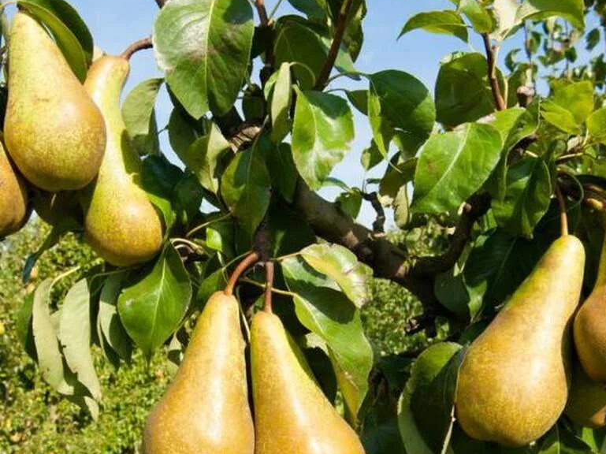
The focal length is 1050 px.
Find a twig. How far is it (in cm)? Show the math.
Pixel: (492, 72)
Edge pixels: (486, 33), (500, 109)
Span in pixels = √((500 − 486)² + (109 − 33)²) = 77 px
Real span ≈ 5.0 cm
Distance from the camera = focal length × real span / span in pixels = 1050 × 5.0 / 77 = 68.2 cm
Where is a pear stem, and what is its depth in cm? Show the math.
Pixel: (268, 287)
Edge pixels: (267, 312), (269, 261)
Span in pixels = √((269 − 267)² + (312 − 261)²) = 51 px
Real span ≈ 2.9 cm
Distance from the camera = focal length × real span / span in pixels = 1050 × 2.9 / 51 = 59.7 cm
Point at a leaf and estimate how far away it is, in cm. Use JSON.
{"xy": [205, 47], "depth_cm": 60.4}
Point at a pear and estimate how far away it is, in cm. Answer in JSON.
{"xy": [301, 438], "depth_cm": 56.9}
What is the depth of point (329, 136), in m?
0.606
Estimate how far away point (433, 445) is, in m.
0.638
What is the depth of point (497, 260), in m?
0.681
